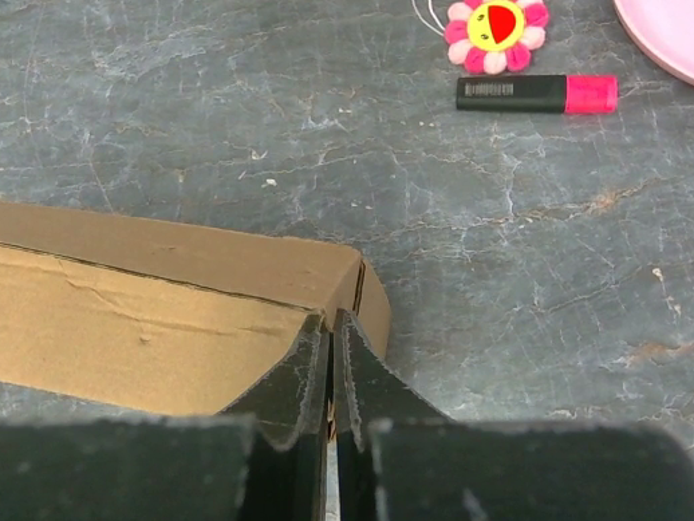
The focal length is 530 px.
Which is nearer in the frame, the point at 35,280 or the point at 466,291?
the point at 35,280

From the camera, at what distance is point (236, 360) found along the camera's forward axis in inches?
6.36

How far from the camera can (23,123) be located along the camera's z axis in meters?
0.422

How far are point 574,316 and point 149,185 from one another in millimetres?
315

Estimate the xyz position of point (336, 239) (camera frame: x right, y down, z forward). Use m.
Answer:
(-0.007, -0.015, 0.367)

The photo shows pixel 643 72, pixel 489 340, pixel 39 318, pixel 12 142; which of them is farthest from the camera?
pixel 12 142

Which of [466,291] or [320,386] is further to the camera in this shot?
[466,291]

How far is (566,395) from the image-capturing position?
32.5 cm

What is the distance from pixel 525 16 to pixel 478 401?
265 millimetres

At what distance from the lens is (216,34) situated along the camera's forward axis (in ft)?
1.368

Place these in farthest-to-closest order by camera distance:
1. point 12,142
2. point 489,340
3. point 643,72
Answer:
point 12,142 → point 643,72 → point 489,340

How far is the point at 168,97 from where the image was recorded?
0.410 metres

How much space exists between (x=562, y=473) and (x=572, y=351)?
12.91 inches

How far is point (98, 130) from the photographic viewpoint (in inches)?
16.19

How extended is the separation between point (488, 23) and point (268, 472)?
1.280 ft

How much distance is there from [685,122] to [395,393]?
363mm

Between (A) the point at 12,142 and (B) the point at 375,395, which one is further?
(A) the point at 12,142

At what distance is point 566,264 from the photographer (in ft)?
1.124

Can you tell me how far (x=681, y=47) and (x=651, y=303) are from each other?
17.8 cm

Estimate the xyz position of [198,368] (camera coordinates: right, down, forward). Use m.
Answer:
(-0.047, 0.034, 0.165)

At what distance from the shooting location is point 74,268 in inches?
6.95

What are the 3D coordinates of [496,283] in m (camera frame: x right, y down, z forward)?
(0.098, 0.015, 0.346)

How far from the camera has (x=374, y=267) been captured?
359mm
